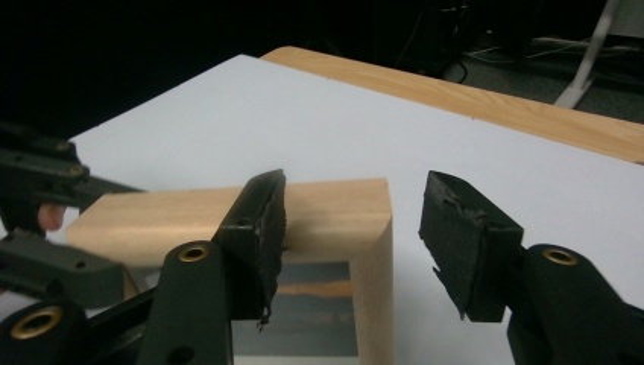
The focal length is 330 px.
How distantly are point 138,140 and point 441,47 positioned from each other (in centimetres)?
156.3

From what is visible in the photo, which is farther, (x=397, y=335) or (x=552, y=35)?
(x=552, y=35)

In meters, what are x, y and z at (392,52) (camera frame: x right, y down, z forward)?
(0.309, -0.562, 1.429)

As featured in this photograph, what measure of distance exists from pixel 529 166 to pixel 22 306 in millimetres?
414

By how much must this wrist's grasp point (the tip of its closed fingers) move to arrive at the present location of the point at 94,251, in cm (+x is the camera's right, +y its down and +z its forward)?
(-9.0, 1.8, 0.5)

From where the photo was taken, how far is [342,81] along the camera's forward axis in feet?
1.574

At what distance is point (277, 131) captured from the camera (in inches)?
14.61

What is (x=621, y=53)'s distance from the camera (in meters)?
1.568

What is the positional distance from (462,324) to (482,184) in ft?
0.405

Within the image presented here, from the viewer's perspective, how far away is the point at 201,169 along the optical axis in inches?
13.32

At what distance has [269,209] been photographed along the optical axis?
7.9 cm

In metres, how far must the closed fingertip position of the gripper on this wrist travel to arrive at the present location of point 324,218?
0.017

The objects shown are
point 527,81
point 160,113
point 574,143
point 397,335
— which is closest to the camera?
point 397,335

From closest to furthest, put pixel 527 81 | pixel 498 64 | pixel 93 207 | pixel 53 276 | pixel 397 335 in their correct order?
pixel 53 276 → pixel 93 207 → pixel 397 335 → pixel 527 81 → pixel 498 64

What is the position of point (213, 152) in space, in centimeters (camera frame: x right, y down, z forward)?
(-11.7, -3.2, 35.8)

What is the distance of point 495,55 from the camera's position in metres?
1.759

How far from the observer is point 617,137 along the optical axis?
31.8 cm

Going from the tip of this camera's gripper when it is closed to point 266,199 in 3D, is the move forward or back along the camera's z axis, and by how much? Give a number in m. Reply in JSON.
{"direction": "back", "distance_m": 0.032}

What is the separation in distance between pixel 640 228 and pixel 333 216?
0.813 ft

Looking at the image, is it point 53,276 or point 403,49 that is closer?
point 53,276

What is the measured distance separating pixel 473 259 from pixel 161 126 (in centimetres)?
42.4

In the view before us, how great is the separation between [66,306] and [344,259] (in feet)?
0.256

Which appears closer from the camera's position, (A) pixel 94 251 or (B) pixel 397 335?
(A) pixel 94 251

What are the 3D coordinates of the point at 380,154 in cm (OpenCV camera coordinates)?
(5.7, -2.7, 31.7)

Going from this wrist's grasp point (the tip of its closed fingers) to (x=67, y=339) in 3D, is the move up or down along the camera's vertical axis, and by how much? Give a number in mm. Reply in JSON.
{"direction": "down", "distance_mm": 18}

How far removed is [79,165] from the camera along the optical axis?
15.3cm

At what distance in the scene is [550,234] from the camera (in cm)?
22.9
